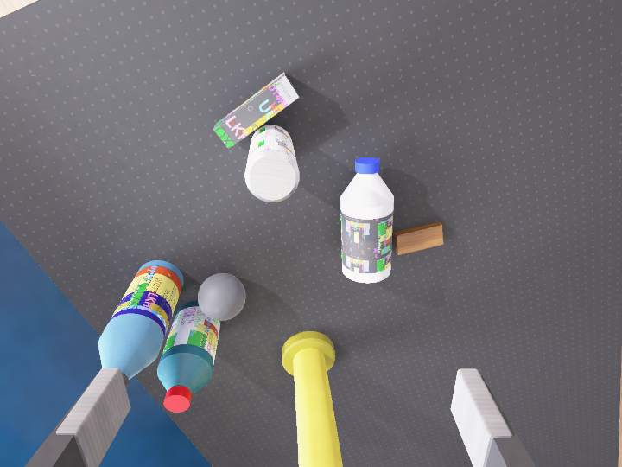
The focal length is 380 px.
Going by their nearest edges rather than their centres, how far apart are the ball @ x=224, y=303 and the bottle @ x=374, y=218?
14.3 cm
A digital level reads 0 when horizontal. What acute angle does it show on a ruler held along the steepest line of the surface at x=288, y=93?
0 degrees
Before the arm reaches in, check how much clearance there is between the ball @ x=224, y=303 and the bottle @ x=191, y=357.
1.0 cm
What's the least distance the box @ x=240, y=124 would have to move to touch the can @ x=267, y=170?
0.6 cm
